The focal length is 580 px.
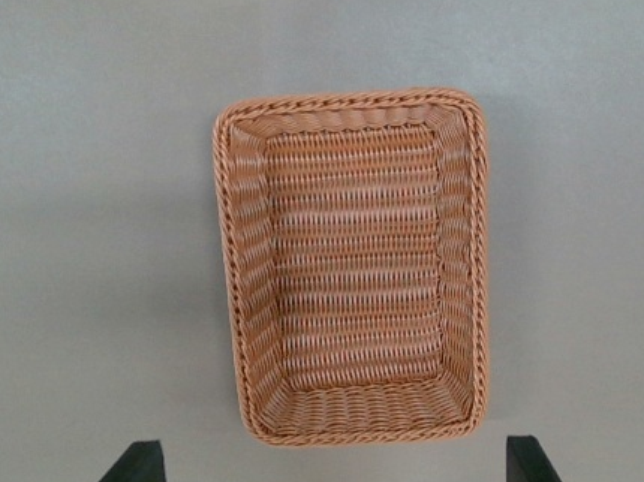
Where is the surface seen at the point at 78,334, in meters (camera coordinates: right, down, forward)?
(-0.259, 0.100, 0.645)

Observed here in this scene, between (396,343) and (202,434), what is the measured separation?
23.9cm

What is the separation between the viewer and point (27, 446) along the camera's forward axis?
680 millimetres

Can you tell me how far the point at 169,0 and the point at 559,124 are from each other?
1.295 feet

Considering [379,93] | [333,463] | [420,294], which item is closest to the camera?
[379,93]

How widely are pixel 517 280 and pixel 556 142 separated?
0.145 m

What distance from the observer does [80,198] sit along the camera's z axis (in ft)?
2.016

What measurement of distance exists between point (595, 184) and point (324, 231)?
277 mm

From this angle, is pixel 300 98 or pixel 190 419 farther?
pixel 190 419

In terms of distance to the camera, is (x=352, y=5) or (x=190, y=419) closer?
(x=352, y=5)

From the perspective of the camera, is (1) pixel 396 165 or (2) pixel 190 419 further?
(2) pixel 190 419

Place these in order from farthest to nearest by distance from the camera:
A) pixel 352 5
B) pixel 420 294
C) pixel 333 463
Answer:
pixel 333 463, pixel 420 294, pixel 352 5

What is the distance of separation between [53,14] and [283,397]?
0.447 meters

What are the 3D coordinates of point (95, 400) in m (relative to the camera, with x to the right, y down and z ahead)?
(-0.248, 0.175, 0.660)

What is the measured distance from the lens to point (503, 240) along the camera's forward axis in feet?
1.897

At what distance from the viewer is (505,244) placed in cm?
57.9

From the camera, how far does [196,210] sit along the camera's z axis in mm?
605

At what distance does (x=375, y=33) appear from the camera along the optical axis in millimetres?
550

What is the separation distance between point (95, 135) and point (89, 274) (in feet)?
0.477

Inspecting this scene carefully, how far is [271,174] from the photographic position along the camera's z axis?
585 millimetres

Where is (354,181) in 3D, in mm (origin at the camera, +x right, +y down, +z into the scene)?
(33, -59, 579)

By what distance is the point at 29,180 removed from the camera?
24.24 inches

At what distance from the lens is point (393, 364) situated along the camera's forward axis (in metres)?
0.618
